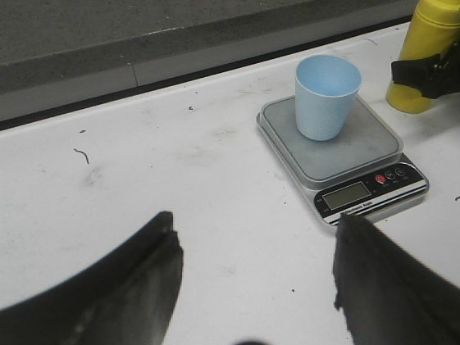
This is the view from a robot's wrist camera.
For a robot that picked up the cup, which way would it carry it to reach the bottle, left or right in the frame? Right.
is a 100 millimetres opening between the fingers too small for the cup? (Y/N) N.
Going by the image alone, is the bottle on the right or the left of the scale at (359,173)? Right.
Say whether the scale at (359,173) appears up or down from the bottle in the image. Down.
